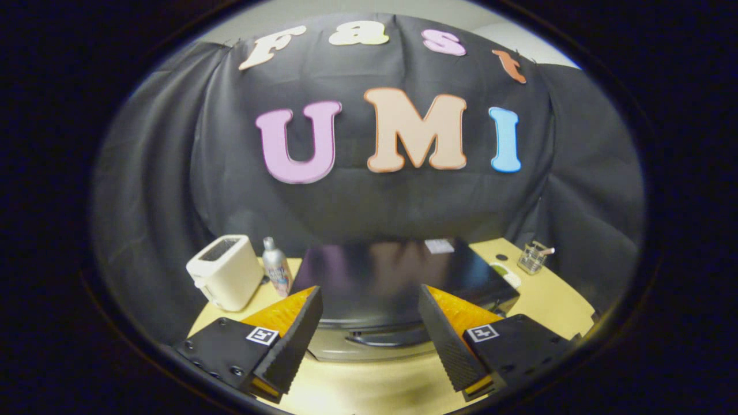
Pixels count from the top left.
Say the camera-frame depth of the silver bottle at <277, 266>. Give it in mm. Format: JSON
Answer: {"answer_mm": 396}
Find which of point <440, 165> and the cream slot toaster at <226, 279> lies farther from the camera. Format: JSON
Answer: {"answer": "point <440, 165>"}
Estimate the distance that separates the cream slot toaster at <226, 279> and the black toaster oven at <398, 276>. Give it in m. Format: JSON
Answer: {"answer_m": 0.374}
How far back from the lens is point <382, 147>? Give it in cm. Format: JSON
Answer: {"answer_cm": 55.4}
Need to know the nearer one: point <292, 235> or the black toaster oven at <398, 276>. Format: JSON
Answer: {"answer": "black toaster oven at <398, 276>"}
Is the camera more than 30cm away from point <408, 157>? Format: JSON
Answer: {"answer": true}
